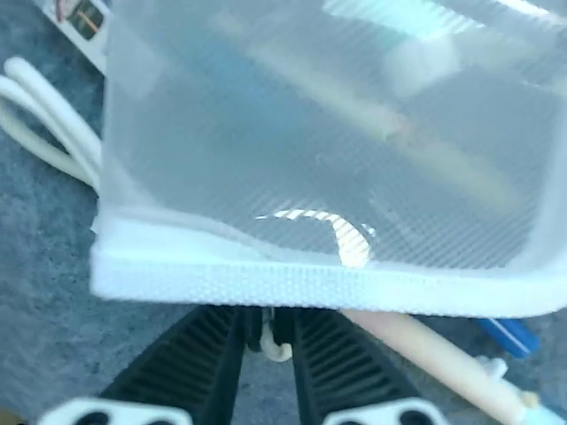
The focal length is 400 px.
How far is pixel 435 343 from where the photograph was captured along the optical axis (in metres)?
0.126

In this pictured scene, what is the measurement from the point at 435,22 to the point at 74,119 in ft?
0.409

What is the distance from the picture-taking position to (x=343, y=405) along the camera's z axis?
3.65 inches

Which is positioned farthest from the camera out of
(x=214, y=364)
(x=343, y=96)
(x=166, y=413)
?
(x=343, y=96)

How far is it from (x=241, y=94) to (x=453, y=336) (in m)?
0.111

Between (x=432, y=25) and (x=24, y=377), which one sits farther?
(x=24, y=377)

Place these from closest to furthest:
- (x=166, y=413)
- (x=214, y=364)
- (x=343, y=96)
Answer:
(x=166, y=413) < (x=214, y=364) < (x=343, y=96)

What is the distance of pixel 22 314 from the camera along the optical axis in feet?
0.527

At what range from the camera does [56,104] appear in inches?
5.54

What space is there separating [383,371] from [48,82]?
0.150 m

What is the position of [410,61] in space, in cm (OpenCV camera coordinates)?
(3.5, -4.6, 12.2)

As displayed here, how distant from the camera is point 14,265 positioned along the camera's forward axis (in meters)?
0.159

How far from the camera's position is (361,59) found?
126 mm

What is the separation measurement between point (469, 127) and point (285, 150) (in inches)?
2.32

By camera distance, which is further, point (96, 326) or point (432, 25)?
point (96, 326)

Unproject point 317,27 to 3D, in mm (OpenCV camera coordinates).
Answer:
(7, -58, 126)

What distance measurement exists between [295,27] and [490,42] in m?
0.059

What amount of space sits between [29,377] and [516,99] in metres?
0.208

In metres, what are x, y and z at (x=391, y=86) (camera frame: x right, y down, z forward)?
(0.030, -0.040, 0.127)

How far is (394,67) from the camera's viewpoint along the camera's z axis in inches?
4.87

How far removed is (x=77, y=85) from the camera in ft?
0.474

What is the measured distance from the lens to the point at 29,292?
6.25 inches
